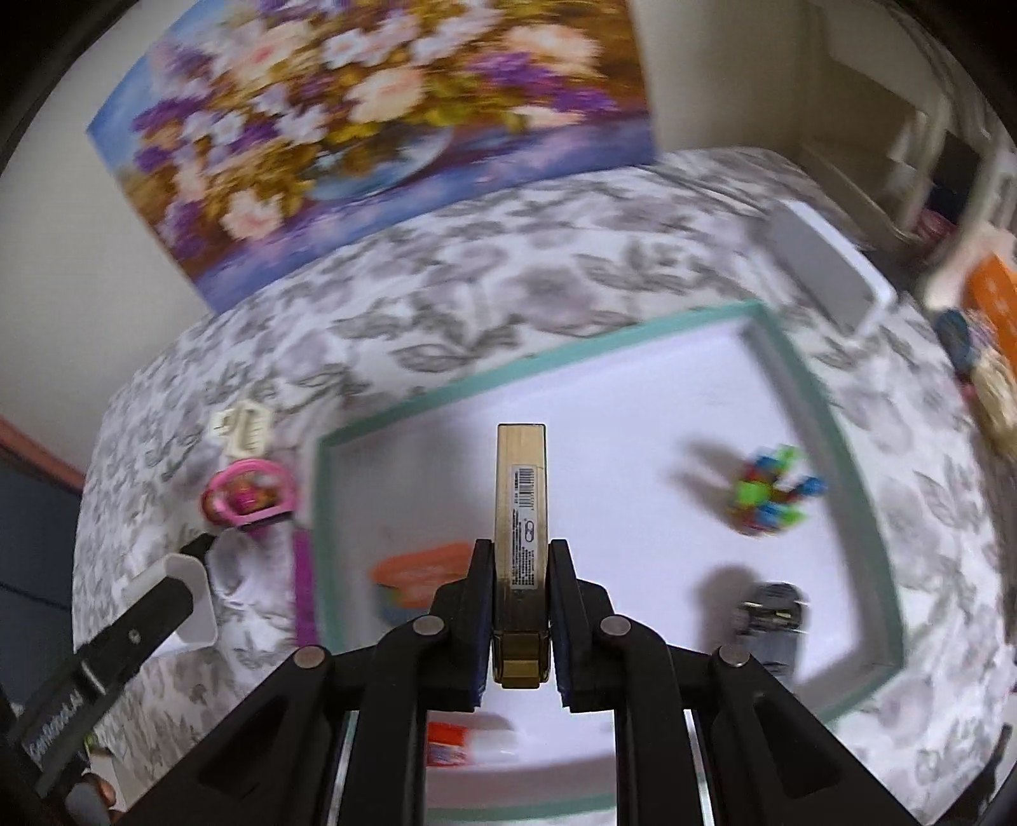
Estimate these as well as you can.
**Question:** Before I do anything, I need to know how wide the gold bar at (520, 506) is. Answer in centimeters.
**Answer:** 1.5 centimeters

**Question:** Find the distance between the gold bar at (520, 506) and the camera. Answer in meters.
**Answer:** 0.114 meters

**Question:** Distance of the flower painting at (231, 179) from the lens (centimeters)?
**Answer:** 26.6 centimeters

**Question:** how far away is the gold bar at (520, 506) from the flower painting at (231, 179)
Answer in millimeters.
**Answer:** 471 millimeters

